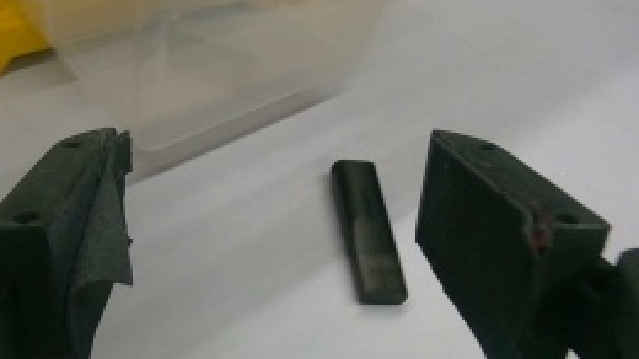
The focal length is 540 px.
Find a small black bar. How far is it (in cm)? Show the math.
Pixel: (367, 229)
Opposite edges: (345, 238), (390, 227)
Size in the image = sqrt((390 - 345)^2 + (238 - 227)^2) = 46 px
Physical size ≈ 1.8 cm
Depth = focal length * physical size / size in the image = 540 * 1.8 / 46 = 21.1 cm
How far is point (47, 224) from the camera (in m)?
0.074
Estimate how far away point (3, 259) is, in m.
0.075
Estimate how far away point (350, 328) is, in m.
0.173
